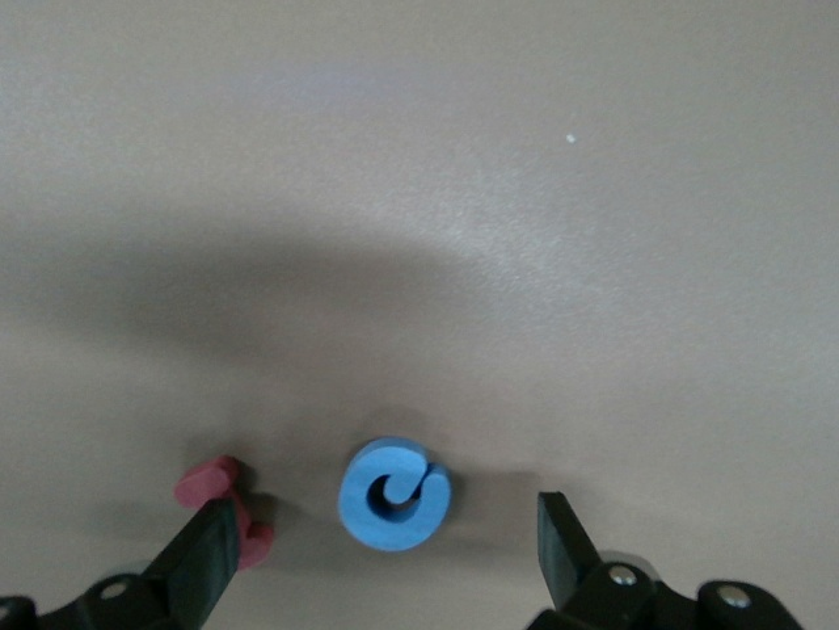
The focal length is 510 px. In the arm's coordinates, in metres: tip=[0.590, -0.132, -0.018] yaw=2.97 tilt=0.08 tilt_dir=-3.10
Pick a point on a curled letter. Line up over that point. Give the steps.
Curled letter: pixel (395, 494)
Going straight down, the gripper lands at: (389, 501)
Gap right in the picture: about 0.001 m
Gap up in the picture: about 0.011 m
Picture right, in the arm's axes = (cos(yaw), sin(yaw)) = (cos(2.97), sin(2.97)) = (-0.985, 0.171)
Picture up, in the arm's axes = (-sin(yaw), cos(yaw)) = (-0.171, -0.985)
Move = gap right * picture right + gap up * picture up = 0.001 * (-0.985, 0.171) + 0.011 * (-0.171, -0.985) = (-0.003, -0.011) m
New position = tip + move = (0.590, -0.132) + (-0.003, -0.011) = (0.587, -0.143) m
Distance to move = sqrt((-0.003)^2 + (-0.011)^2) = 0.011 m
Already lined up (within 0.02 m)? 0.011 < 0.02, so yes
